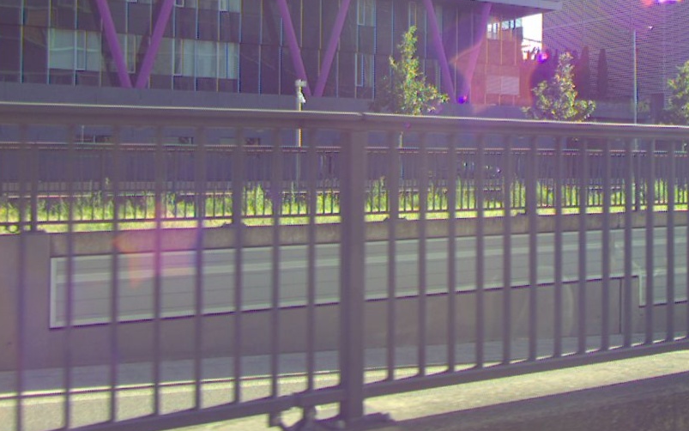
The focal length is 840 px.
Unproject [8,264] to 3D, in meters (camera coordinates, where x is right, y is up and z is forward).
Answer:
(-3.76, -0.51, 9.68)

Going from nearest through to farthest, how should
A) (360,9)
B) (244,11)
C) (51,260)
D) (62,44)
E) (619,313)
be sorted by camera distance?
(51,260) < (619,313) < (62,44) < (244,11) < (360,9)

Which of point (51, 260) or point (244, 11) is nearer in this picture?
point (51, 260)

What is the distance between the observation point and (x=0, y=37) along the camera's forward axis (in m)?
43.7

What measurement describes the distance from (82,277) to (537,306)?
6947 mm

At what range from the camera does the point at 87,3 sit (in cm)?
4537

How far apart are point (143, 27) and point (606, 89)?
39741mm

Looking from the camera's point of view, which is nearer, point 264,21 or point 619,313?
point 619,313

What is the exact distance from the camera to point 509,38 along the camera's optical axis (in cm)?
6047

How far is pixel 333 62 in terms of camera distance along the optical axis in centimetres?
5350

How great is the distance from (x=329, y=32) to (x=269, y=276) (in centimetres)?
4187

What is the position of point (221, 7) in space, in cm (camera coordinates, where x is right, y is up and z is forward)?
(-725, 1183, 4933)

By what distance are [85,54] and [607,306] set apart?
38.0 metres

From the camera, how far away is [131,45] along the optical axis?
1851 inches

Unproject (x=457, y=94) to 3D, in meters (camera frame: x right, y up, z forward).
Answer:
(7.65, 7.89, 56.18)

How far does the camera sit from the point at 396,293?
39.7 ft

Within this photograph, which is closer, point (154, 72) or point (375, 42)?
point (154, 72)

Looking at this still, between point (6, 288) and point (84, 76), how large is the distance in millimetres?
38406

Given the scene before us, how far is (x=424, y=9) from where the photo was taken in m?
54.7

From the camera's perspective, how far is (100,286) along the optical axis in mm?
10156

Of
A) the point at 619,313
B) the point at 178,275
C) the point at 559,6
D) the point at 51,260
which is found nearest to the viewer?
the point at 51,260

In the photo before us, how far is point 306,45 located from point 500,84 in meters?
16.0

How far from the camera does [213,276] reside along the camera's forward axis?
10.8m
